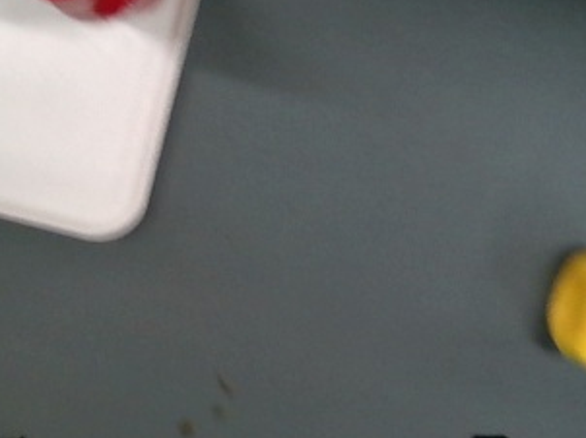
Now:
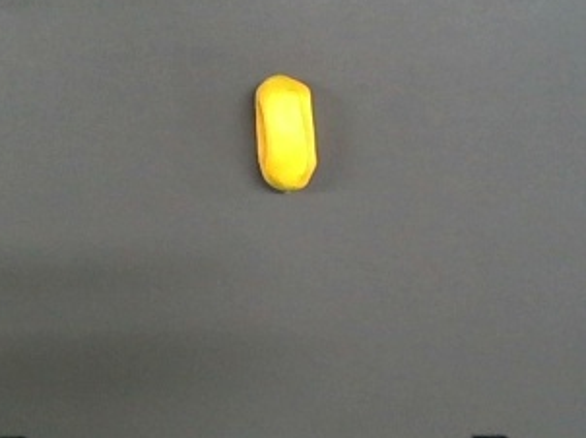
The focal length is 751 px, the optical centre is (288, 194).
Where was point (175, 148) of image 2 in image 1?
[471, 287]
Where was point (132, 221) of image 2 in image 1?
[404, 347]
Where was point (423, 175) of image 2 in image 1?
out of view
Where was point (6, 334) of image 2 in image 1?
[239, 424]
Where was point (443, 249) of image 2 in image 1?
out of view
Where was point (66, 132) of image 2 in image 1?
[371, 246]
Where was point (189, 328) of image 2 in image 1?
out of view
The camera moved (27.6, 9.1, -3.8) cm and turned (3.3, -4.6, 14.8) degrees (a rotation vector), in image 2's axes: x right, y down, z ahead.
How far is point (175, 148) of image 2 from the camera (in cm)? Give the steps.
Match in image 1: (471, 287)
Lens distortion: small
Corrected for the turn = (471, 287) rotated by (-3.3, 4.6, -14.8) degrees = (561, 274)
Parallax in x = 561 − 175 = 386 px
Pixels from centre = 561 − 288 = 273 px
Depth = (focal length × move right − pixels from centre × move ahead) ÷ parallax = (751 × 27.6 − 273 × (-3.8)) ÷ 386 = (20727.6 − (-1037.4)) ÷ 386 = 21765 ÷ 386 = 56.4 cm
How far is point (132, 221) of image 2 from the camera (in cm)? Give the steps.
Match in image 1: (404, 347)
Lens distortion: small
Corrected for the turn = (404, 347) rotated by (-3.3, 4.6, -14.8) degrees = (510, 351)
Parallax in x = 510 − 132 = 378 px
Pixels from centre = 510 − 288 = 222 px
Depth = (focal length × move right − pixels from centre × move ahead) ÷ parallax = (751 × 27.6 − 222 × (-3.8)) ÷ 378 = (20727.6 − (-843.6)) ÷ 378 = 21571.2 ÷ 378 = 57.1 cm
